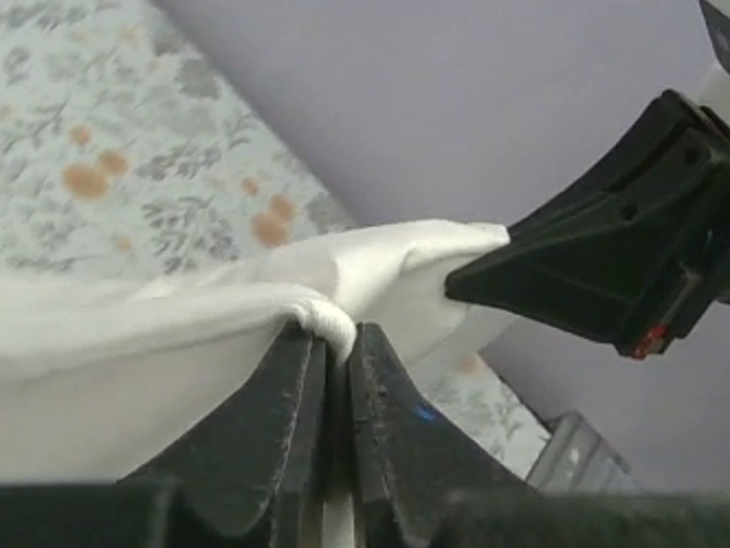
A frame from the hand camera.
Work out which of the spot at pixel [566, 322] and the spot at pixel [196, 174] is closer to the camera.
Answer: the spot at pixel [566, 322]
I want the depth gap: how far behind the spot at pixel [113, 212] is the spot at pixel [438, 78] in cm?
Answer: 11.4 cm
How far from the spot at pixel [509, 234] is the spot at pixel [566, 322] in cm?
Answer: 4.7 cm
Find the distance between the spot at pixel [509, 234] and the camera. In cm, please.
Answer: 37.5 cm
